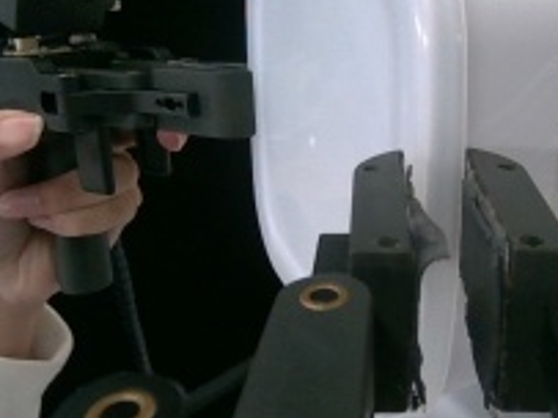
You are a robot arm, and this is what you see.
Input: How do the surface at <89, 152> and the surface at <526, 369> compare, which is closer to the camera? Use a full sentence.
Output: Out of the surface at <89, 152> and the surface at <526, 369>, closest to the camera is the surface at <526, 369>.
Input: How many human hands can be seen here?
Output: There is one human hand in view.
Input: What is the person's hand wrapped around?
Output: The hand is wrapped around the handle of a black device with a trigger.
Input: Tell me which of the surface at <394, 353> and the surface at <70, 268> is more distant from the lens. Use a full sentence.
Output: In terms of distance to the camera, between the surface at <394, 353> and the surface at <70, 268> the larger belongs to the surface at <70, 268>.
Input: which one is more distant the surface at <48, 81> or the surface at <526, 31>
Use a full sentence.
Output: Comparing the surface at <526, 31> and the surface at <48, 81>, the more distant object is the surface at <48, 81>.
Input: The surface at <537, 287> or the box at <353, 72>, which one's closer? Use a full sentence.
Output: Between the box at <353, 72> and the surface at <537, 287>, the one that comes first in depth is the surface at <537, 287>.
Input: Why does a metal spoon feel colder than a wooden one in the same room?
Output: Metal conducts heat away from your skin faster than wood does.
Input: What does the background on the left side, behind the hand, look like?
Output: Plain and black
